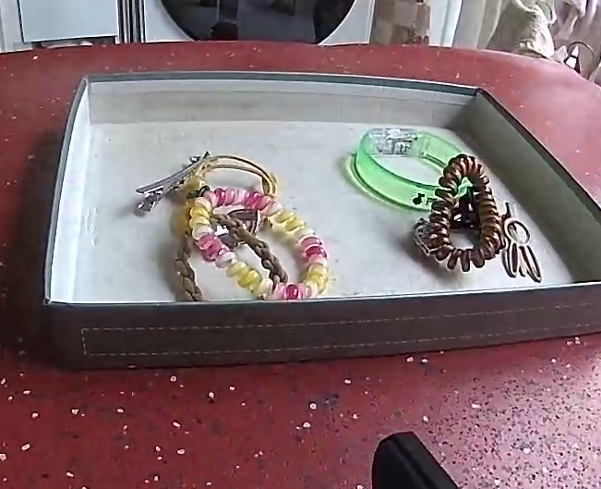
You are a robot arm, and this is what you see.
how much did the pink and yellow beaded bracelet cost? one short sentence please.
i can't tell what it cost from a photo.
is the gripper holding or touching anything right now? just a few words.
no, nothing
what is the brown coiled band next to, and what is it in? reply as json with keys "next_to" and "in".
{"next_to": "green translucent bracelet", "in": "shallow tray"}
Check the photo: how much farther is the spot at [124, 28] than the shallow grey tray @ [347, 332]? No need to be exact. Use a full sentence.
The distance from the camera to the spot at [124, 28] minus the distance to the shallow grey tray @ [347, 332] comes out to 82 cm.
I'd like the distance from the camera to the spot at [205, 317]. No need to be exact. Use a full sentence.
The camera is separated from the spot at [205, 317] by 20 cm.
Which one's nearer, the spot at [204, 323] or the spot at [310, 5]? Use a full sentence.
Of the spot at [204, 323] and the spot at [310, 5], the shallower in depth is the spot at [204, 323].
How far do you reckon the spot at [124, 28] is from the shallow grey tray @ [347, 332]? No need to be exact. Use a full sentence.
Between the spot at [124, 28] and the shallow grey tray @ [347, 332], the distance is 101 cm.
